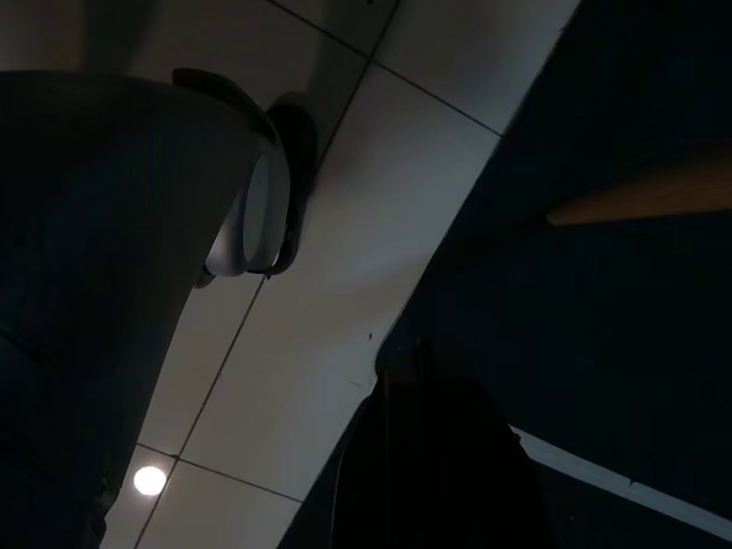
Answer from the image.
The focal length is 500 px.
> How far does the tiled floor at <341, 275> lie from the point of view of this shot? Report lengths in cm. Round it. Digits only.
58
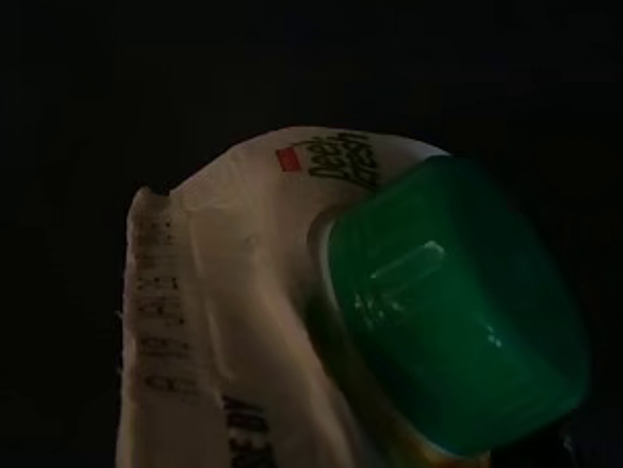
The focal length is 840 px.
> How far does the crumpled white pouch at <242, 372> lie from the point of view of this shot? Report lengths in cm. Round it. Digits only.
7
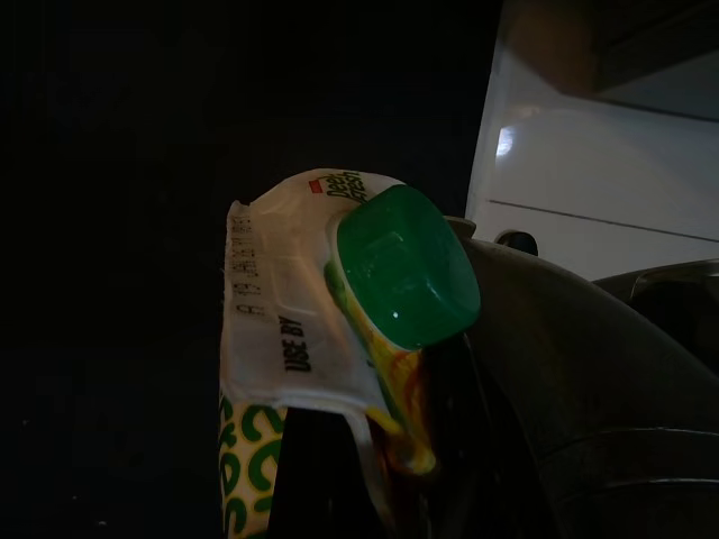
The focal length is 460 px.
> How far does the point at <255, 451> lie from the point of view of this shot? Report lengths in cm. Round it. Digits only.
7
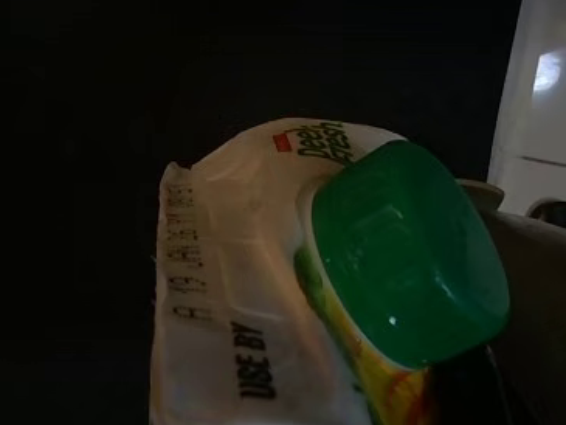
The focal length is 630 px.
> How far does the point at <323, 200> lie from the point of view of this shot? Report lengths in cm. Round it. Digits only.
8
